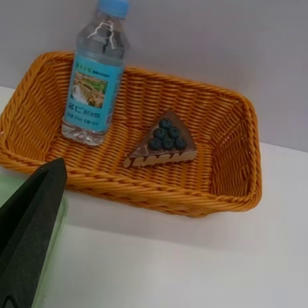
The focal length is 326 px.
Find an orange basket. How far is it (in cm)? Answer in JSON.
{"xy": [149, 190], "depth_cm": 33.2}
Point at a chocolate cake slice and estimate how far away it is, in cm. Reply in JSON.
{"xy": [163, 143], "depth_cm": 40.8}
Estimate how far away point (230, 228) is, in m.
0.428
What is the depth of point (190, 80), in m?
0.456
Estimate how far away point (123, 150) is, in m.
0.462
